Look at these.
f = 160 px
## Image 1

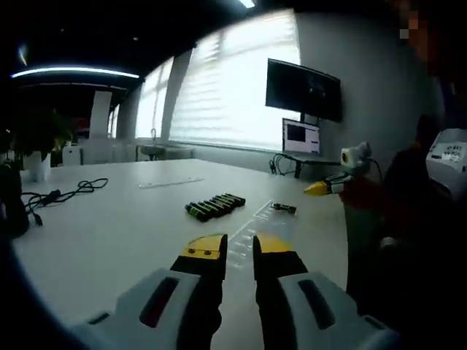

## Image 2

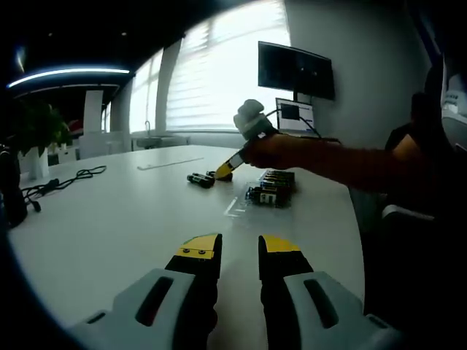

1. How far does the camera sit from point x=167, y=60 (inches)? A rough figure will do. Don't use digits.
seventy-eight inches
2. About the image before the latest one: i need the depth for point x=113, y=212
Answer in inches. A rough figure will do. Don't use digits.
ten inches
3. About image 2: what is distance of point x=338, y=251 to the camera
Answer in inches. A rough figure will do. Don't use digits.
six inches
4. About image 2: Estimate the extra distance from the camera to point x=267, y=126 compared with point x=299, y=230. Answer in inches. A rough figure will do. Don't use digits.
four inches
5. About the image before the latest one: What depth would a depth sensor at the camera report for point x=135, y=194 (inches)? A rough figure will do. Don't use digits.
sixteen inches
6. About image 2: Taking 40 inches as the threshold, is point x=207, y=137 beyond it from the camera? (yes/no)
yes
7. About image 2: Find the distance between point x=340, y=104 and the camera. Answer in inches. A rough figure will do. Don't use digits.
thirty-seven inches
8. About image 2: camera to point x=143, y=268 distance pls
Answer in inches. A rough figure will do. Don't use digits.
five inches
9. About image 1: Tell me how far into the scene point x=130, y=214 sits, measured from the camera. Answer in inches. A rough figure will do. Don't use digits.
eleven inches
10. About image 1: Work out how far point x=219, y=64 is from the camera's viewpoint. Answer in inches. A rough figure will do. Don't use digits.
sixty-eight inches
